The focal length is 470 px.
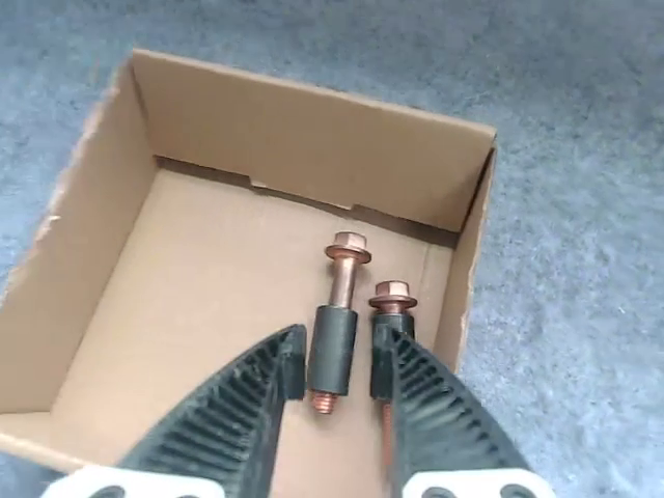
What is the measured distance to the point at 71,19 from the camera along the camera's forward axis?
10.49 inches

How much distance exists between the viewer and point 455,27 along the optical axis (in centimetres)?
26.0

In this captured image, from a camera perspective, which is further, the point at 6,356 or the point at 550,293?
the point at 550,293

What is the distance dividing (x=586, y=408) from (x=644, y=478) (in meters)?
0.03

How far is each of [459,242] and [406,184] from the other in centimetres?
3.6

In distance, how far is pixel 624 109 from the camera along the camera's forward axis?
0.790ft

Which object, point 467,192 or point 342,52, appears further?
point 342,52

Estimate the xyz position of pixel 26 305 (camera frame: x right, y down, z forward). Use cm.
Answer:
(-11.4, 2.0, 16.8)

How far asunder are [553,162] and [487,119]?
0.128ft

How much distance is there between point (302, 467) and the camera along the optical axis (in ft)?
0.61

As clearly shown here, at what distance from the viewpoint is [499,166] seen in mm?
232

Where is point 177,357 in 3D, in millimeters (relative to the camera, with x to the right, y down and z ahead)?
(-71, 46, 202)

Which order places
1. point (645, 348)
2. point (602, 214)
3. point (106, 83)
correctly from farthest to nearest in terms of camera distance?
1. point (106, 83)
2. point (602, 214)
3. point (645, 348)

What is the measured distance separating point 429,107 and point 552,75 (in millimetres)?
69

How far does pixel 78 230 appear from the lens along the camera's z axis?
184 millimetres

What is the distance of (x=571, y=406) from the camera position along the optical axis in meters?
0.19

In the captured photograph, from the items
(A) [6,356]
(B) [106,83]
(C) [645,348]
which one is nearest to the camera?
(A) [6,356]

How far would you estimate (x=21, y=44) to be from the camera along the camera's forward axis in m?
0.26

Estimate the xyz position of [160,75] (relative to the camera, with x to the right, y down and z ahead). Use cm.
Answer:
(-7.4, -7.1, 19.0)

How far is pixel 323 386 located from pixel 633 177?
179 millimetres

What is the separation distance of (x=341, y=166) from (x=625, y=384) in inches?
5.93

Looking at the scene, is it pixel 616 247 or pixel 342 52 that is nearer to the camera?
pixel 616 247

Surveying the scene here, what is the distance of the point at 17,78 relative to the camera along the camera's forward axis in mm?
254
